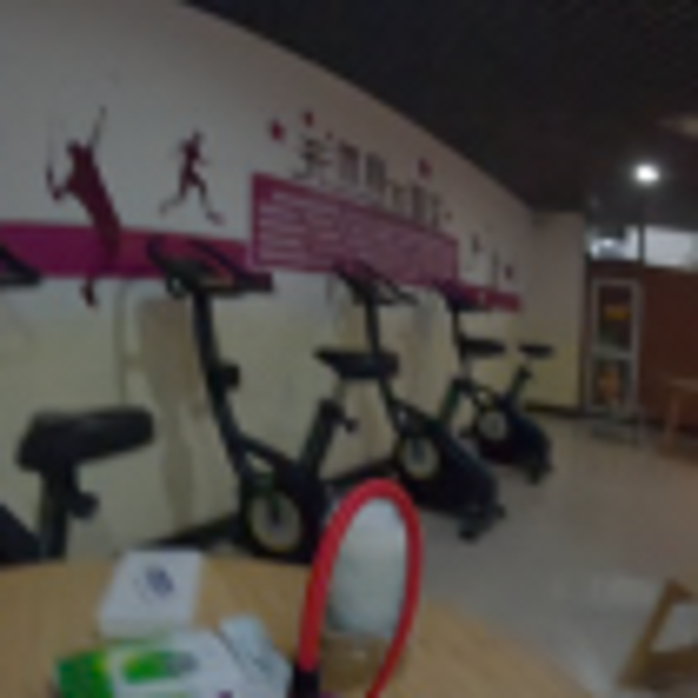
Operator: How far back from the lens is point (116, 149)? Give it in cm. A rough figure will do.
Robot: Maybe 221 centimeters.
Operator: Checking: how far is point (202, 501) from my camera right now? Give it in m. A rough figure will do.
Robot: Estimated at 2.66 meters.
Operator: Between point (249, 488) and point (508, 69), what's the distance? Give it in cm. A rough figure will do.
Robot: About 301 centimeters.
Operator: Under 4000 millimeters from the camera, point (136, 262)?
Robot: yes
